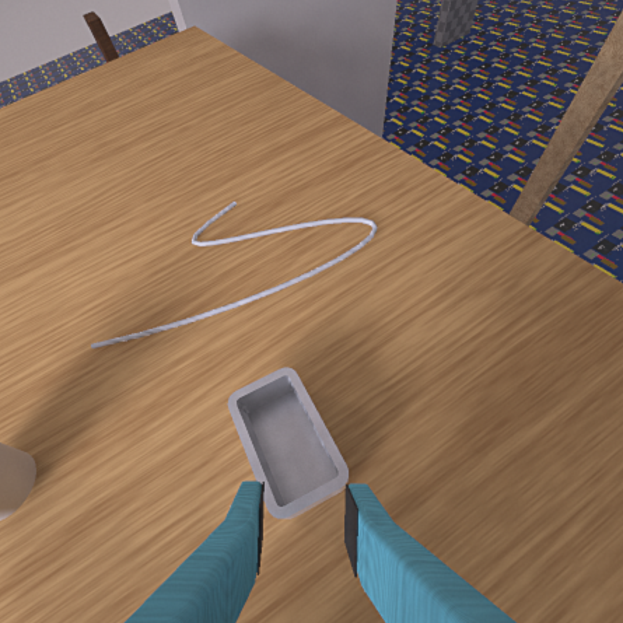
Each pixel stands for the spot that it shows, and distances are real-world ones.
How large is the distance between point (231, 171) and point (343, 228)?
20.2 cm

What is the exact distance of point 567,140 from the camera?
978 millimetres

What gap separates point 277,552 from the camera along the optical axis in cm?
21.1

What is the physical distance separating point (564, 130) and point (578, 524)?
43.48 inches

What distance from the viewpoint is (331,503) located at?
0.745 feet

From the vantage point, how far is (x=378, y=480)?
234mm

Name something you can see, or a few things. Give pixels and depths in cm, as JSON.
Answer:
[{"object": "tray", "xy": [287, 444], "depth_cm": 24.9}]

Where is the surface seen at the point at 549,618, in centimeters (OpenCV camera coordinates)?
(14.1, 18.4, 18.8)

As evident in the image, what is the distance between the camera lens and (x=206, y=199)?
17.24 inches

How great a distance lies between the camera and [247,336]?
1.025 ft

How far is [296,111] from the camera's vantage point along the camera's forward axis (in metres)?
0.54

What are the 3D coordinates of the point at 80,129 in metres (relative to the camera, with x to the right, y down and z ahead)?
(-0.427, -0.331, 0.586)

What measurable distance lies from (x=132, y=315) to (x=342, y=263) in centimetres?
23.7

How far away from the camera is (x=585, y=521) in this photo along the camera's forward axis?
0.703 feet
